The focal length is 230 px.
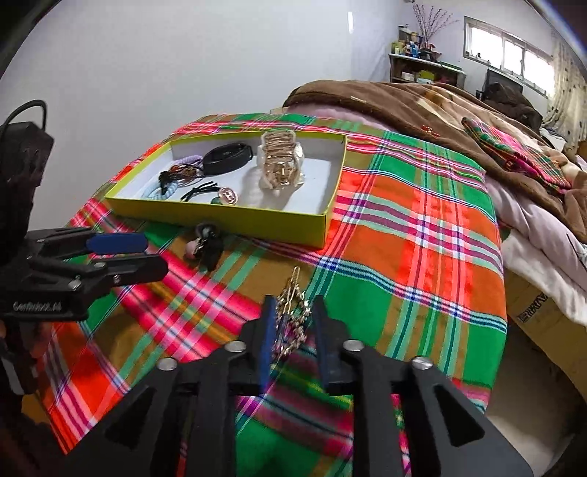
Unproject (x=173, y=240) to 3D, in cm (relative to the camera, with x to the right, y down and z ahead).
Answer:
(-10.9, -0.5, 18.7)

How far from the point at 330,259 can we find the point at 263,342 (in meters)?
0.091

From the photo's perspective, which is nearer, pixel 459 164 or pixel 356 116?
pixel 459 164

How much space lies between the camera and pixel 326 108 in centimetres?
45.0

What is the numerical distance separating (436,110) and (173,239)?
0.754 meters

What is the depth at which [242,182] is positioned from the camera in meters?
0.234

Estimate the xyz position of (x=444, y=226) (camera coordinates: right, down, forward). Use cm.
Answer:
(13.8, -1.8, 17.0)

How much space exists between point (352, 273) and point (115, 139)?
3.349ft

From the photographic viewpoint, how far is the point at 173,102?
736 millimetres

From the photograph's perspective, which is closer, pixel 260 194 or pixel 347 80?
pixel 260 194

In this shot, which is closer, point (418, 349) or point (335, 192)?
point (418, 349)

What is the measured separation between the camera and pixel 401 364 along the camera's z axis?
6.8 centimetres

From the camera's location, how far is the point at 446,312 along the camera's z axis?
0.120 m

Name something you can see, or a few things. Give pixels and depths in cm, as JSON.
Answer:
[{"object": "yellow-green tray", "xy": [220, 217], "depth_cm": 16.8}, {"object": "pink ball", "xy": [192, 249], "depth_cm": 16.8}]

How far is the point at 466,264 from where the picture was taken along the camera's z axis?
0.140 m

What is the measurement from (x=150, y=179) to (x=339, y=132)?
0.296 meters

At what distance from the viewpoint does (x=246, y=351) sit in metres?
0.075

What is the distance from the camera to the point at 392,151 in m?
0.263
